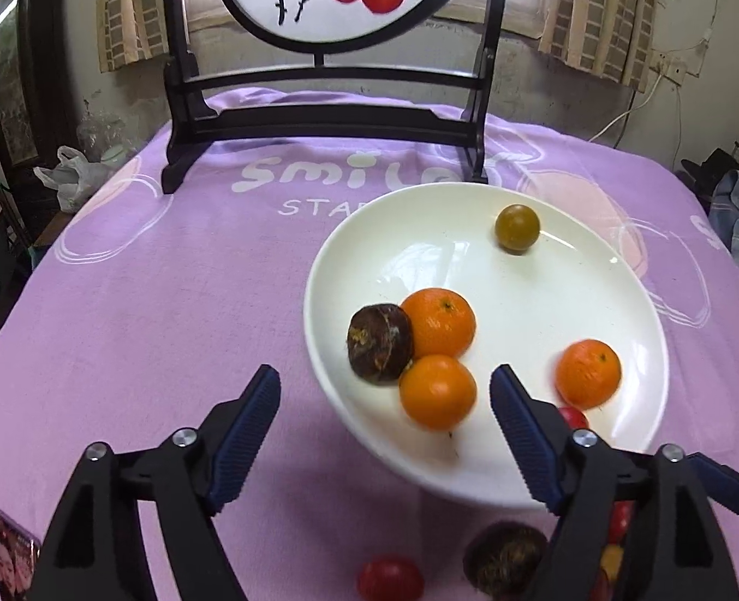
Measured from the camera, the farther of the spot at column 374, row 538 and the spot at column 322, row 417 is the spot at column 322, row 417.
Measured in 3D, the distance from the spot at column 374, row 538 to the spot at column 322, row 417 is 75 millimetres.
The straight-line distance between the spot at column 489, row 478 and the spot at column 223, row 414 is 133 millimetres.
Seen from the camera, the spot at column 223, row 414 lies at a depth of 86 millimetres.
